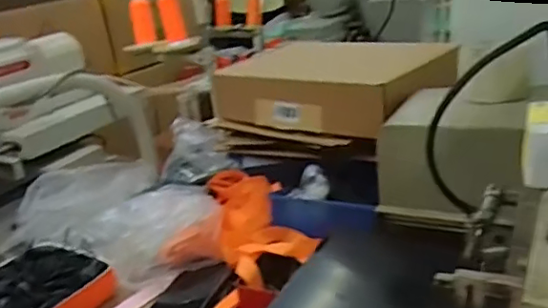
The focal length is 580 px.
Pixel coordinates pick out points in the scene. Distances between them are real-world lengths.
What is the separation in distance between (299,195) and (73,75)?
1.580ft

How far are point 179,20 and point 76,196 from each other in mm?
465

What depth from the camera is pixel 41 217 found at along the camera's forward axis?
1022mm

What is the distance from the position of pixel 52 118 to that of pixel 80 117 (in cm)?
7.7

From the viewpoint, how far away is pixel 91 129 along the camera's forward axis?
1.45 metres

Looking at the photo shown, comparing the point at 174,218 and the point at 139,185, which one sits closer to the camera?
the point at 174,218

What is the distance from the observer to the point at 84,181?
110.7 centimetres

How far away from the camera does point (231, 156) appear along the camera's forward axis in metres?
1.10

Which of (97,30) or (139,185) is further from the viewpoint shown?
(97,30)

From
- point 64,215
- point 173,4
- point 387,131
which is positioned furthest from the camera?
point 173,4

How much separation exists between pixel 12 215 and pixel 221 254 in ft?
1.47

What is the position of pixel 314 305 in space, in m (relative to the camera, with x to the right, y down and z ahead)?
(0.052, 0.194, 0.736)

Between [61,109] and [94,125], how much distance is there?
13.4cm

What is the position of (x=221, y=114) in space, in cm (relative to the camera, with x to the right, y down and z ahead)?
(-9.5, -7.1, 105.3)

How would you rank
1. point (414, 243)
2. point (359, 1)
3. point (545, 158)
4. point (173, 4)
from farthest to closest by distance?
1. point (359, 1)
2. point (173, 4)
3. point (414, 243)
4. point (545, 158)

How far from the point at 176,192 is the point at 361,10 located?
1102 mm

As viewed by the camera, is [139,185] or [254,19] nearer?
[139,185]

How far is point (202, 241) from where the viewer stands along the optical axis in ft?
2.87

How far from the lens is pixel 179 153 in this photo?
114.3cm

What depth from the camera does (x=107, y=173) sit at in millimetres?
1124

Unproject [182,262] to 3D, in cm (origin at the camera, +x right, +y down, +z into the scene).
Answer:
(-13.8, 16.4, 86.4)

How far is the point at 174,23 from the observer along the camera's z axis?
1297 millimetres

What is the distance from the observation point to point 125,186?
1122mm
